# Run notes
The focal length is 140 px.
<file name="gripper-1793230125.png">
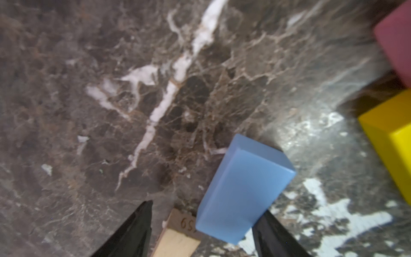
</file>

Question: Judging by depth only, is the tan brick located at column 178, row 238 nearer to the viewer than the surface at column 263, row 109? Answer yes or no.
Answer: no

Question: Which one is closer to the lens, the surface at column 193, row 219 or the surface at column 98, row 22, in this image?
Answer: The closer one is the surface at column 98, row 22.

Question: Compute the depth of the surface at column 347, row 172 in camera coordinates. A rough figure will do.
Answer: Estimated at 0.07 m.

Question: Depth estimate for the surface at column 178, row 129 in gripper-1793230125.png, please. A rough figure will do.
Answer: Roughly 0.08 m from the viewpoint.

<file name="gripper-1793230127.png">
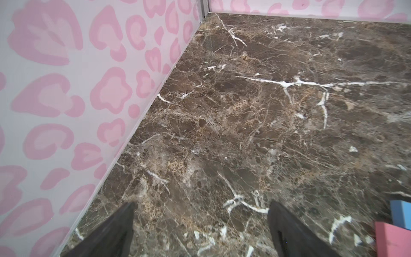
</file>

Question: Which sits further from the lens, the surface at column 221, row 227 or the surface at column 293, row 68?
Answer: The surface at column 293, row 68, I'd say.

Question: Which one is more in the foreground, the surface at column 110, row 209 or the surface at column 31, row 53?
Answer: It looks like the surface at column 31, row 53 is nearer.

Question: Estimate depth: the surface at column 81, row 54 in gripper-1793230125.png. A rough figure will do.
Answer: I'd say 0.07 m.

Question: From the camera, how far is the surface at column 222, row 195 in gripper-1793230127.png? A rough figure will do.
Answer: Somewhere near 0.23 m.

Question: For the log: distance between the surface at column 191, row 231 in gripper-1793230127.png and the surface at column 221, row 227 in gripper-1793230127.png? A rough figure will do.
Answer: Around 0.05 m.

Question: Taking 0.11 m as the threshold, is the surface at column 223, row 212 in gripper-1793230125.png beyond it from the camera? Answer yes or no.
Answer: no

